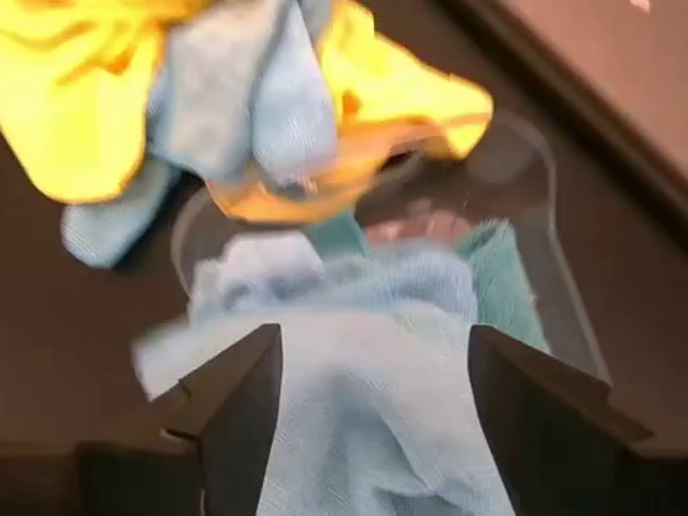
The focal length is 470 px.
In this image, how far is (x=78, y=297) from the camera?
313 millimetres

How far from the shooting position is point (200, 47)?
0.269 m

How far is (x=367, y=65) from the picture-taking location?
298 mm

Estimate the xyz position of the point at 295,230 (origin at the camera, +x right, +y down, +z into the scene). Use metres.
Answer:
(-0.031, -0.017, 0.300)

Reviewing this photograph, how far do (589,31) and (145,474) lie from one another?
1.527 metres

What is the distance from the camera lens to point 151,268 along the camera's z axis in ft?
1.032

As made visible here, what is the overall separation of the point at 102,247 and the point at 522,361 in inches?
11.32

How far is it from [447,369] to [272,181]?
0.477 feet

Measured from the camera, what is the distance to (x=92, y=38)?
1.039ft

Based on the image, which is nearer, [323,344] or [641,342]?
[323,344]

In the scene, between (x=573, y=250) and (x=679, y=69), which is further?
(x=679, y=69)

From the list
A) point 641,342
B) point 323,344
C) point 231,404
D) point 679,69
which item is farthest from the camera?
point 679,69

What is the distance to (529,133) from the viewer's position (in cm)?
32.2

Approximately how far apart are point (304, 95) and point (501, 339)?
0.199 metres

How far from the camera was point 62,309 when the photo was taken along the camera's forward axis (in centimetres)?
31.2

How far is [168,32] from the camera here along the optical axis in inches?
12.57

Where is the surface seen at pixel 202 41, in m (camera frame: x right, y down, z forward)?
(-0.082, -0.124, 0.270)

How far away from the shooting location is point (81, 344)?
1.005ft

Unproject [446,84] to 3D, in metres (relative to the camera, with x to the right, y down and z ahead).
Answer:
(0.062, -0.106, 0.290)

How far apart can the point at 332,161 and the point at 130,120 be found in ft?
0.440

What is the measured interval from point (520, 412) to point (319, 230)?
0.205m

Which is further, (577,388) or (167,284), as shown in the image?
(167,284)

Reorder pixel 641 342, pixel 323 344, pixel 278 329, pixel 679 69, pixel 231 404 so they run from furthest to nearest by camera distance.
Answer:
pixel 679 69 → pixel 641 342 → pixel 323 344 → pixel 278 329 → pixel 231 404
